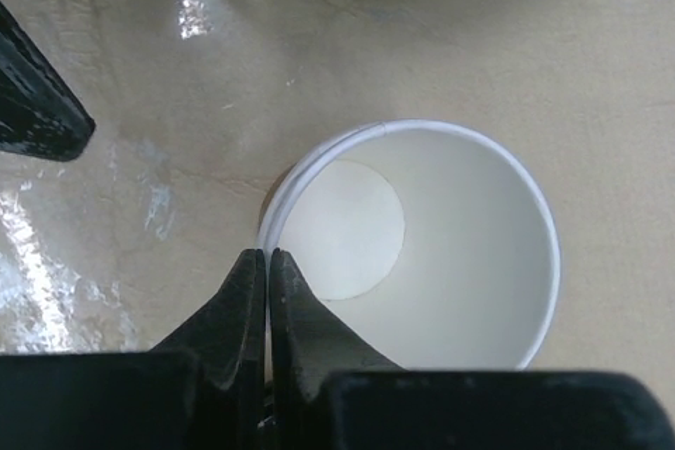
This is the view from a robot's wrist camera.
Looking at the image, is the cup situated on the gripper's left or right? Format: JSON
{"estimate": "right"}
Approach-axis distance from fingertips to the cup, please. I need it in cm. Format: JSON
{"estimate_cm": 5.0}
